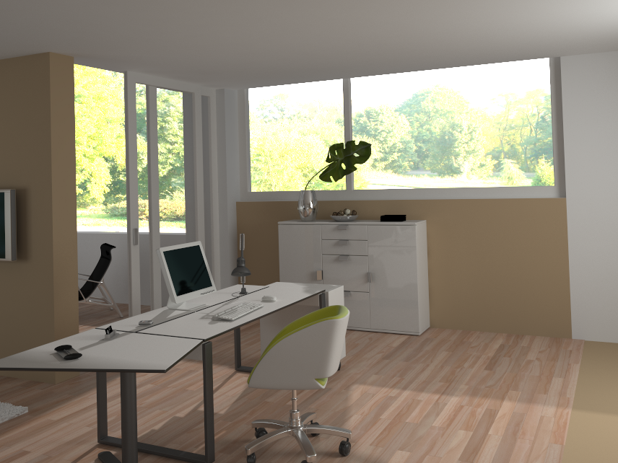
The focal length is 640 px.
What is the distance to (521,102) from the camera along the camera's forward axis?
20.0 feet

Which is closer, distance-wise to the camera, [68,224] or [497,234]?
[68,224]

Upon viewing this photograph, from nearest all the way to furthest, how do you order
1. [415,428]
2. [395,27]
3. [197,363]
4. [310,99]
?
[415,428], [395,27], [197,363], [310,99]

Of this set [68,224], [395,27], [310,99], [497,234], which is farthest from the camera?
[310,99]

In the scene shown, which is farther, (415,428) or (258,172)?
(258,172)

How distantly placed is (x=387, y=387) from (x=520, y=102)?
310 cm

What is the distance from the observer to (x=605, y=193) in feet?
18.9

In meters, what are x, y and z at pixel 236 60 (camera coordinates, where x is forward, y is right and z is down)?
(5.54, -0.65, -1.52)

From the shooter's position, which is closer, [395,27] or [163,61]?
[395,27]

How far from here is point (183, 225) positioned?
6761mm

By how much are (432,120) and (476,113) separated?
446 mm

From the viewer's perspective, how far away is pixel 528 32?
15.6ft

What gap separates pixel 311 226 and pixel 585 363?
283cm

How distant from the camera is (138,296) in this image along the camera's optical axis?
614 centimetres

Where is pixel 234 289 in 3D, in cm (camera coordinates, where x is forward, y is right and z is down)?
(511, -59, 45)

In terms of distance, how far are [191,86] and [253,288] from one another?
9.03 ft

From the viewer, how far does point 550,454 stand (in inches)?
144

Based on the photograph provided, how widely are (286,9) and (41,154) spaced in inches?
96.0

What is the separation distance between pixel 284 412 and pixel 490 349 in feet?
7.36

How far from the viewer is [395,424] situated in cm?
415

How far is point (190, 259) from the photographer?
449cm

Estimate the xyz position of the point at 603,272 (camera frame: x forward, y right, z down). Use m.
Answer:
(5.86, 2.67, 0.37)

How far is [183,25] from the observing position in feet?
13.8
